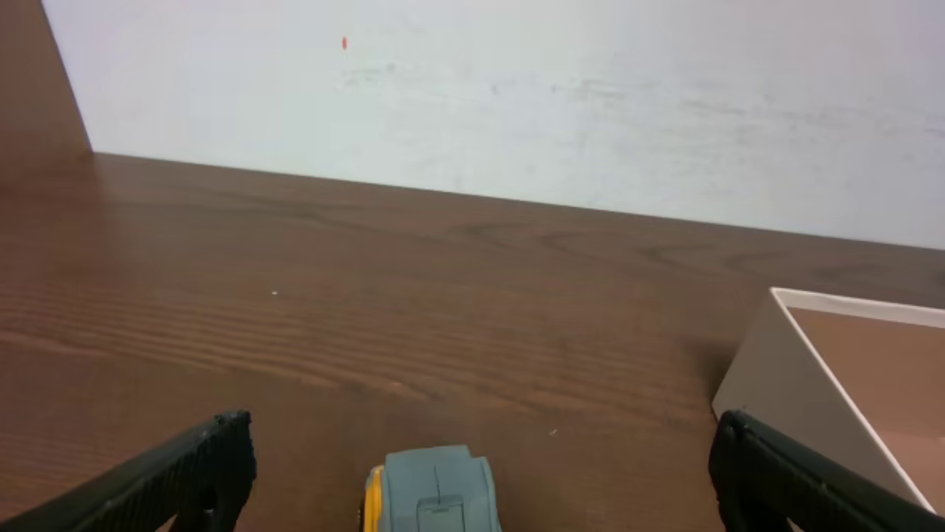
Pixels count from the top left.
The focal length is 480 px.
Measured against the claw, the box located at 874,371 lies right.
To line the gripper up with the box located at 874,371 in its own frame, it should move 25.4 cm to the right and 12.0 cm down.
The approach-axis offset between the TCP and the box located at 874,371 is 17.1 cm.
